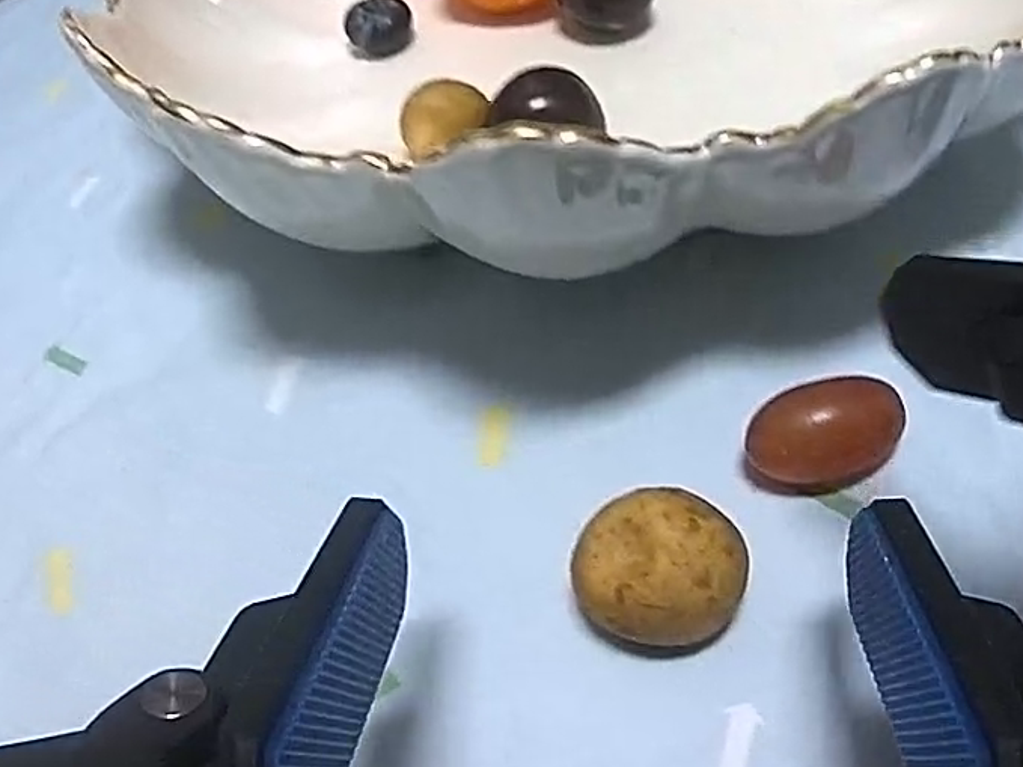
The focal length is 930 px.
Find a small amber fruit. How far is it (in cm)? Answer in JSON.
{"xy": [824, 434], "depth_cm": 15.7}
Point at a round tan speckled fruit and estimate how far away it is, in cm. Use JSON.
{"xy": [656, 570], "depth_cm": 13.4}
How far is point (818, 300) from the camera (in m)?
0.196
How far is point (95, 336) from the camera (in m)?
0.202
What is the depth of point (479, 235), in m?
0.153
